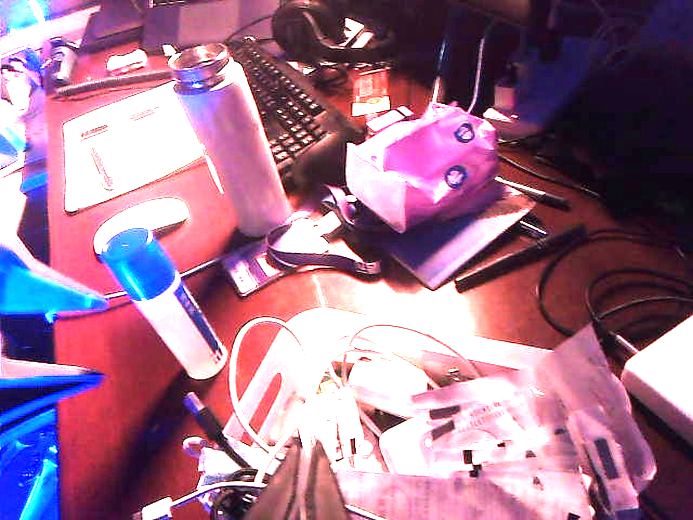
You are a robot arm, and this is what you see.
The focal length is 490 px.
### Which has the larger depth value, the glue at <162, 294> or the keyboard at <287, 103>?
the keyboard

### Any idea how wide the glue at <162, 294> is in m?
approximately 0.038 m

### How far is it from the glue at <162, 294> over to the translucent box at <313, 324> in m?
approximately 0.114 m

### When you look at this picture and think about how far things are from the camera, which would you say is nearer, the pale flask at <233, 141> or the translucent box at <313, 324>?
the translucent box

